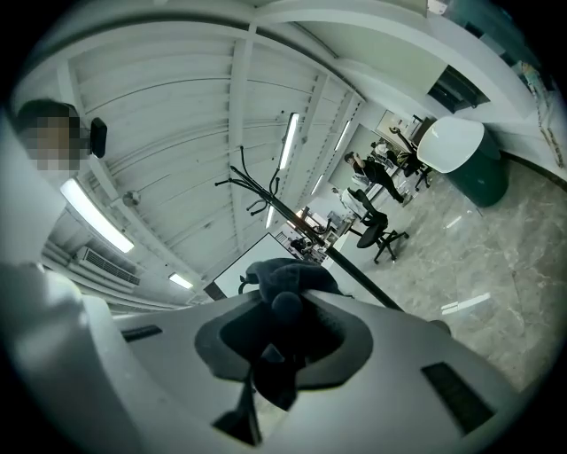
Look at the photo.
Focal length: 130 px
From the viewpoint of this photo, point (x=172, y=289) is 299 cm away.
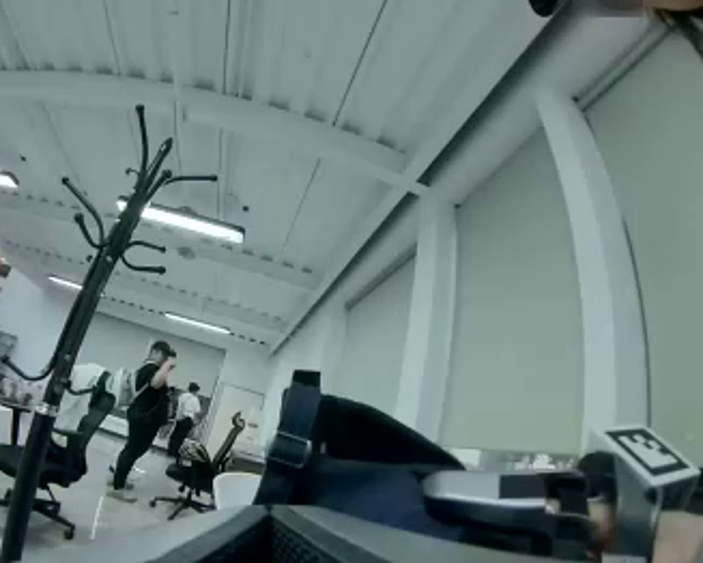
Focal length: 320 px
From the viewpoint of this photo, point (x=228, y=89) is 192 cm away.
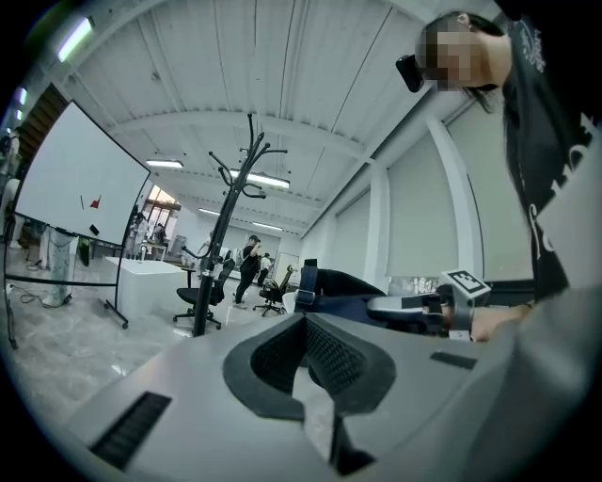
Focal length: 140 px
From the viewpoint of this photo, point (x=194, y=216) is 446 cm away.
